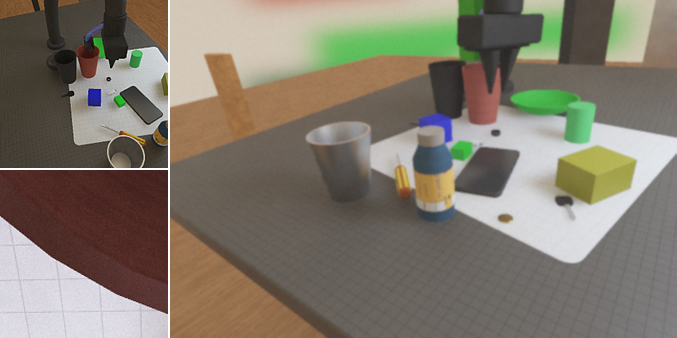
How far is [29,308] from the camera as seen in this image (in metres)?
0.184

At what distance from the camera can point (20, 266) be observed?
175 mm

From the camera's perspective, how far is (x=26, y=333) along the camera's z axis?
0.626 feet

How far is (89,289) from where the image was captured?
0.177 meters
